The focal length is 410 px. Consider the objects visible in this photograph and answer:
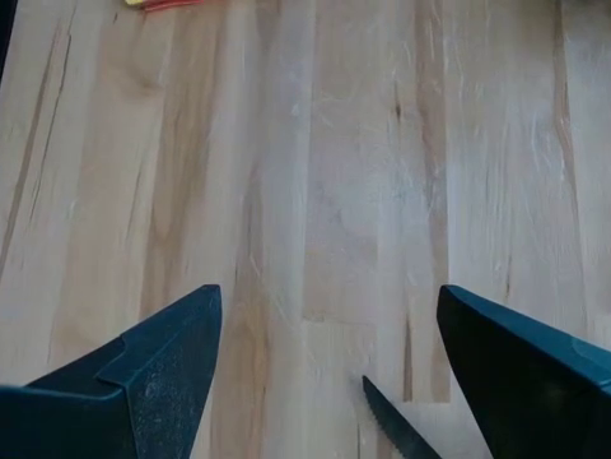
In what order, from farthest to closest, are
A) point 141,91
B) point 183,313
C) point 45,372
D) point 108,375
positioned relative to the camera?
point 141,91, point 45,372, point 183,313, point 108,375

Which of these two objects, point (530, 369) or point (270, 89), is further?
point (270, 89)

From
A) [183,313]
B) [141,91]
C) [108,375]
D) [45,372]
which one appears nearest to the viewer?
[108,375]

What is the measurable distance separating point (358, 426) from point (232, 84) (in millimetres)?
213

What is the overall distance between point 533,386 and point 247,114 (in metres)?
0.218

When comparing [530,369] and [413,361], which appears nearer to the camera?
[530,369]

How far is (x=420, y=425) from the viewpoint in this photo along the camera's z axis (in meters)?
0.230

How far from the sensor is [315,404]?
0.225 metres

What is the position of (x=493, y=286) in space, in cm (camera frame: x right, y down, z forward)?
(11.2, 3.4, 25.0)

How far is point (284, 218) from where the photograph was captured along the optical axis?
0.242 meters

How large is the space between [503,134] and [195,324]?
9.98 inches

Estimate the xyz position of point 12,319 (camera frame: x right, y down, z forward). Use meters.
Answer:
(-0.157, 0.048, 0.213)

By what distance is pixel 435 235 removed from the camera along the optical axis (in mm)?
252

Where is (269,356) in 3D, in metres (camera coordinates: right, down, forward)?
(-0.020, 0.070, 0.227)

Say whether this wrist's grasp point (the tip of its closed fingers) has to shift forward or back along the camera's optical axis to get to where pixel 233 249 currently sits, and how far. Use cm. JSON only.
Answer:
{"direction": "forward", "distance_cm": 12.6}

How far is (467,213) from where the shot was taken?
0.843ft

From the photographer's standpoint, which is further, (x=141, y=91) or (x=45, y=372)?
(x=141, y=91)

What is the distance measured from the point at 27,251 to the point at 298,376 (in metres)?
0.165

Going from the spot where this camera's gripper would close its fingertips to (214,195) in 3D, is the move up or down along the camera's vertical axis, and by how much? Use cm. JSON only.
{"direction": "up", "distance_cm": 3.8}

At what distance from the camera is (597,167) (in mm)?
274

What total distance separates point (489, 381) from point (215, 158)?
198 mm

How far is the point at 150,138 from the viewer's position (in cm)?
24.1

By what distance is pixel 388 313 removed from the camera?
239 mm

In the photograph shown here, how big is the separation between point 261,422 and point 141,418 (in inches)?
6.87

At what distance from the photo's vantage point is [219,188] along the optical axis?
9.48 inches

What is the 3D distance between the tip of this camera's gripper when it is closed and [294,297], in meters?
0.127

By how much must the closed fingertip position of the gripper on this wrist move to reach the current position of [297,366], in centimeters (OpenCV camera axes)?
(-1.2, 5.7, 11.8)
